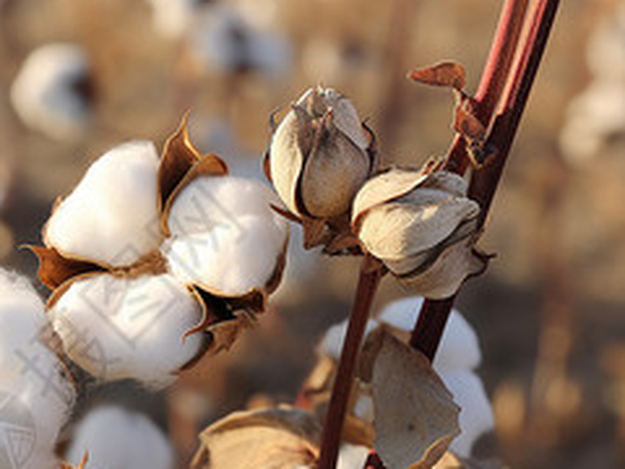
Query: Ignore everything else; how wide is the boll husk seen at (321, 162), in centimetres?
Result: Around 2.9 centimetres across.
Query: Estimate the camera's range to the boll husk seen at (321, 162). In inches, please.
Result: I'd estimate 20.9 inches.
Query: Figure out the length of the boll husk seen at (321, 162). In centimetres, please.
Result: It measures roughly 4.3 centimetres.
